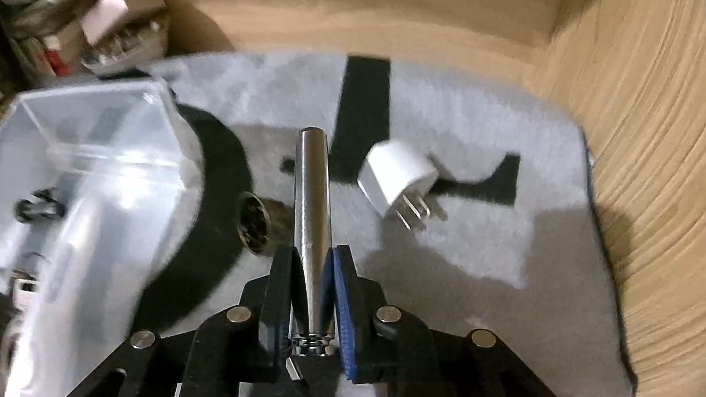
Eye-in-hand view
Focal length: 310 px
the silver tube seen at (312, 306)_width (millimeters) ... 14
